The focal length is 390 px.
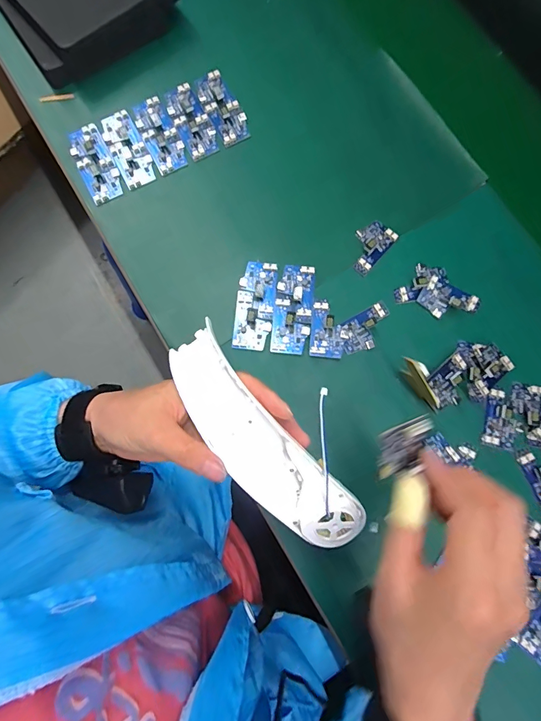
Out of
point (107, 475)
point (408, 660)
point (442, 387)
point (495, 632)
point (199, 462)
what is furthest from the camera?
point (442, 387)

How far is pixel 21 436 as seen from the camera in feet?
0.956

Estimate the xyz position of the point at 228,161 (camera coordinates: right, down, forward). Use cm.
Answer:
(-4.7, -22.2, 41.9)

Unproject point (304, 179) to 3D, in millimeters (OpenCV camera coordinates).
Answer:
(38, -204, 426)

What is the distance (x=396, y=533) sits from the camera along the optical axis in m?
0.228

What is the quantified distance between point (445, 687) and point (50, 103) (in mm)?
603

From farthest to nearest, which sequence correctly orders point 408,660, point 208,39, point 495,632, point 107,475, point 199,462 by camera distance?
point 208,39 → point 107,475 → point 199,462 → point 408,660 → point 495,632

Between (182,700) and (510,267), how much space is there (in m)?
0.462

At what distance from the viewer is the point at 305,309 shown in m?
0.386

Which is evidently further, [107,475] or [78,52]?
[78,52]

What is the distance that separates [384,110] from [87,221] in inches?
41.93

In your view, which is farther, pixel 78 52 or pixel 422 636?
pixel 78 52

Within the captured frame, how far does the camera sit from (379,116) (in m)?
0.437

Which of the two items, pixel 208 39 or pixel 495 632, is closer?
pixel 495 632

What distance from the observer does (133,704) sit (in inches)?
8.27

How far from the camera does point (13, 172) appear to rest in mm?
1191

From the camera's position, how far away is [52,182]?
1.201 m

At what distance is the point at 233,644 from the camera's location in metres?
0.278

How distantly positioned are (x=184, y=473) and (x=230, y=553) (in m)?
0.107

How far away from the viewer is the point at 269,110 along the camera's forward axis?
435 mm

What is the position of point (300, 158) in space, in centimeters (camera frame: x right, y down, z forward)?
(3.3, -22.8, 42.8)

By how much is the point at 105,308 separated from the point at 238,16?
913 millimetres

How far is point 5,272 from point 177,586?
1291 millimetres
